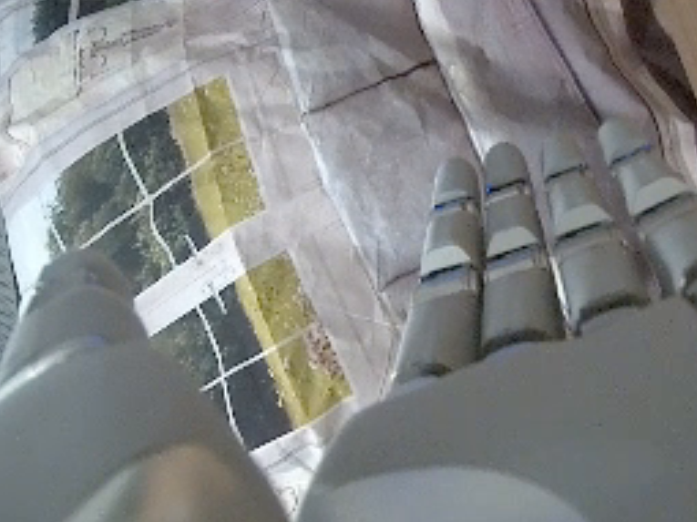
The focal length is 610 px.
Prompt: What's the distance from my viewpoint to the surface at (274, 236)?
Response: approximately 62.4 centimeters

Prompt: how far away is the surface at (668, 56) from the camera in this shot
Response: approximately 55.1 centimeters

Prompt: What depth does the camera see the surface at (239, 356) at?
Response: approximately 65.2 centimeters

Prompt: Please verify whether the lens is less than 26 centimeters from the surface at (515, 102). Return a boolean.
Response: false

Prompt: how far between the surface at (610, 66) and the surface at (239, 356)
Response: approximately 45.5 centimeters

